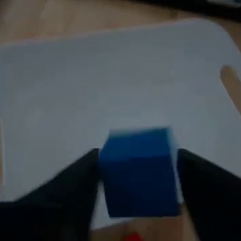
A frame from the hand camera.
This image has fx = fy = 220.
* **less depth (the blue cube at column 138, row 172 vs the surface at column 178, row 91):** the blue cube at column 138, row 172
* **estimated depth of the surface at column 101, row 122:** 0.218 metres
* **the surface at column 74, row 183 distance to camera:** 0.069 metres
* **measured depth of the surface at column 54, row 35:** 0.270 metres
* **farther from lens, the surface at column 67, row 194 or the surface at column 204, row 142:** the surface at column 204, row 142
* **Euclidean the blue cube at column 138, row 172–the surface at column 54, row 35:** 0.239 metres
* **Euclidean distance the surface at column 74, row 183 to the surface at column 101, row 122:** 0.151 metres
